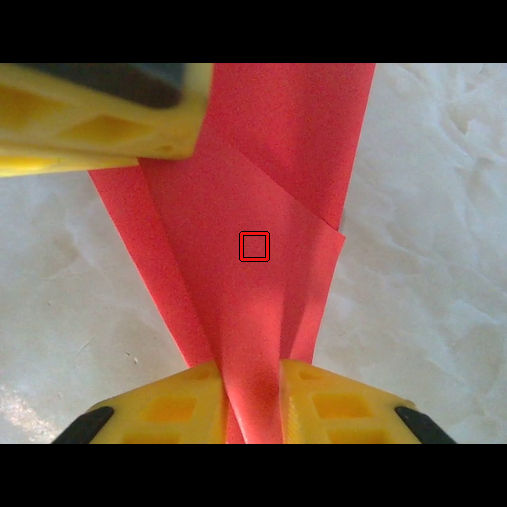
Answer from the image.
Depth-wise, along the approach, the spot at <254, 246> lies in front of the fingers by 2.7cm.
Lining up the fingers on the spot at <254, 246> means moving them 0.0cm to the left and 3.0cm up.
